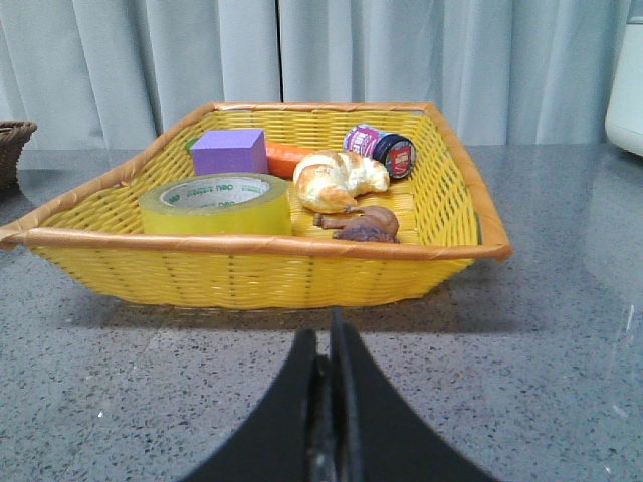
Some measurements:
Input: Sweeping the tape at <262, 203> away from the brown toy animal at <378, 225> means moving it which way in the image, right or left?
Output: left
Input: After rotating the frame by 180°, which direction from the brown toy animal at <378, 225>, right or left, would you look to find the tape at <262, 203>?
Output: right
